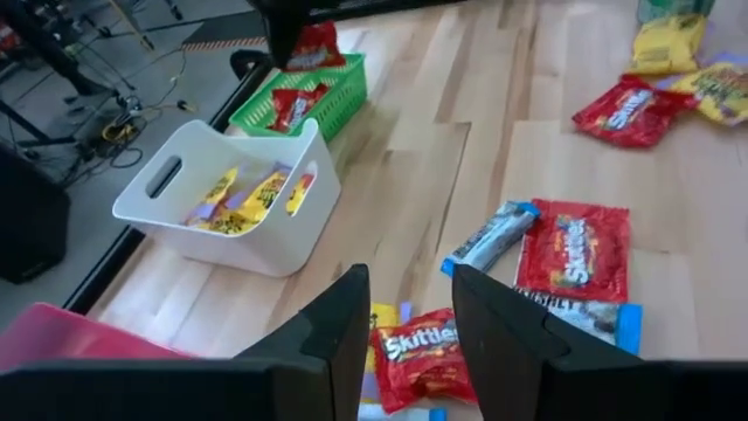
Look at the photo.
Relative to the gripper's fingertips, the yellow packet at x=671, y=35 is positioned 27.7 cm to the right, 9.5 cm up and 30.9 cm forward.
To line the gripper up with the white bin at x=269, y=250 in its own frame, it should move 10.1 cm to the left and 8.1 cm down.
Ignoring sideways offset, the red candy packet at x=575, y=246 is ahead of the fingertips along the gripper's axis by 16.0 cm.
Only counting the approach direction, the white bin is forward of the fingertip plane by 19.0 cm.
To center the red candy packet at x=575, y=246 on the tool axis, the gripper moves 13.7 cm to the right and 6.3 cm down.
